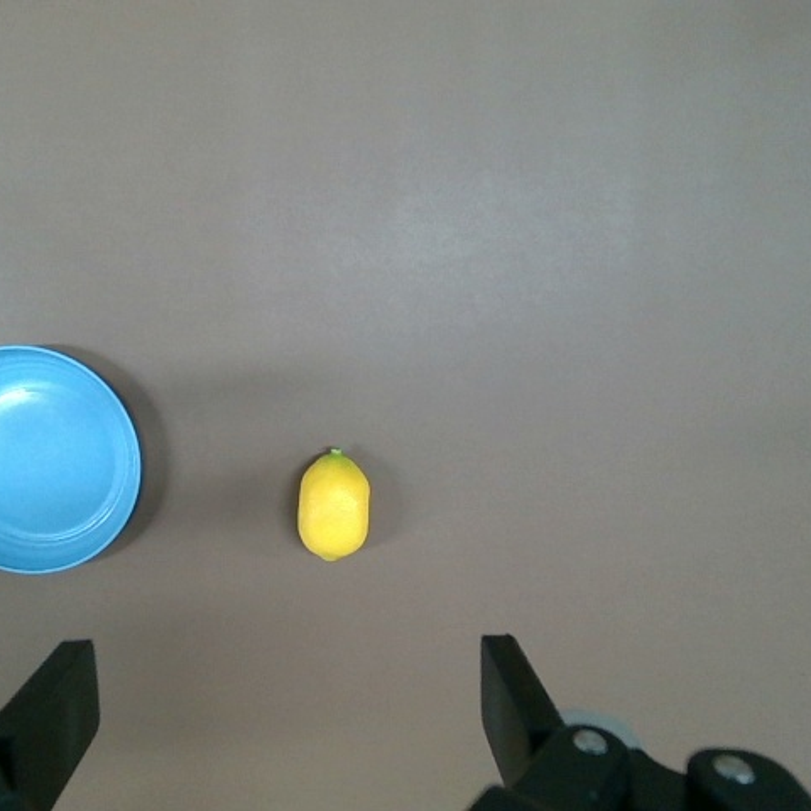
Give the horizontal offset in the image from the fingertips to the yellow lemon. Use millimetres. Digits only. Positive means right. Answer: 14
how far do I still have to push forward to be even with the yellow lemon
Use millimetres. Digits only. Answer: 351
